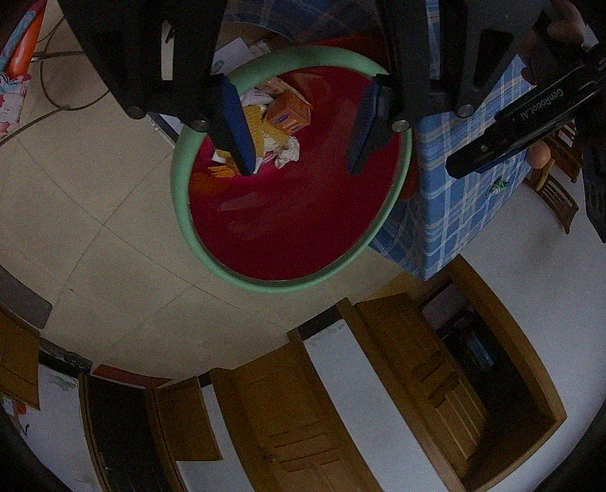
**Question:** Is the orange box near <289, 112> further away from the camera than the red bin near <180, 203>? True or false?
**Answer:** True

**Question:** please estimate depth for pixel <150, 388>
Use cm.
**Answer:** 168.5 centimetres

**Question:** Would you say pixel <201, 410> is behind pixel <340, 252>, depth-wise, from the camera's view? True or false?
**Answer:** True

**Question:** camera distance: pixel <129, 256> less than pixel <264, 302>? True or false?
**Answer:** True

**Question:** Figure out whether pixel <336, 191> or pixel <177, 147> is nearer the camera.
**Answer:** Pixel <177, 147>

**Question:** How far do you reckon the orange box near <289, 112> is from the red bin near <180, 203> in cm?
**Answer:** 22.7 centimetres

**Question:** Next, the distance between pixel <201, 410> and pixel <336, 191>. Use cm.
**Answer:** 229.9 centimetres

